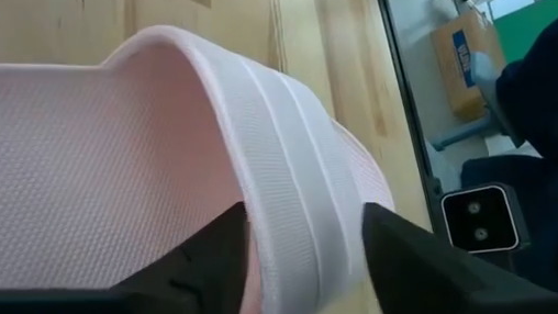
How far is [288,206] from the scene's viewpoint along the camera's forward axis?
0.09m

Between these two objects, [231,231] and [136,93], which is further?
[136,93]

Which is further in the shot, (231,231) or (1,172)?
(1,172)

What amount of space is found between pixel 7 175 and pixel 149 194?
1.83 inches

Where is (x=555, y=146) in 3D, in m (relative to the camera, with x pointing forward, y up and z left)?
(0.707, 0.021, -0.556)

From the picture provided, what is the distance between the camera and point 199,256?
0.07 m

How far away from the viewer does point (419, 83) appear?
8.237 ft

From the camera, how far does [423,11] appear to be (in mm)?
3038

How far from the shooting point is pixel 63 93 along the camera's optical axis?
0.424 feet

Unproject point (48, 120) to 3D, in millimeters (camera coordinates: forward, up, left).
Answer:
(125, 13, 82)

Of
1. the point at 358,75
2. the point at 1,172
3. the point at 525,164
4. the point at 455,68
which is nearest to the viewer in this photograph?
the point at 1,172

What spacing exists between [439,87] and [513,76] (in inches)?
88.21

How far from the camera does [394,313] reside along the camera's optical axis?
0.08 m

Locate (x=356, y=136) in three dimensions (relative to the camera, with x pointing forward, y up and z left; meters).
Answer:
(0.245, 0.014, -0.053)

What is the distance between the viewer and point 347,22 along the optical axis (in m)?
0.29

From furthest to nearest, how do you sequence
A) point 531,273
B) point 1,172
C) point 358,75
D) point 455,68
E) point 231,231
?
1. point 455,68
2. point 531,273
3. point 358,75
4. point 1,172
5. point 231,231

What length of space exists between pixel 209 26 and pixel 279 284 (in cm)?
14.7

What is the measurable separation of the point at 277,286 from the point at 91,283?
0.242 feet

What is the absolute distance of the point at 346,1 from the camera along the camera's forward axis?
0.973 feet

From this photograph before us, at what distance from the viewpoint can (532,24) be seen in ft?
9.54

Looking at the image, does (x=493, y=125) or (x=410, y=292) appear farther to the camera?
(x=493, y=125)

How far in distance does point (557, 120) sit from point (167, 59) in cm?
79.6
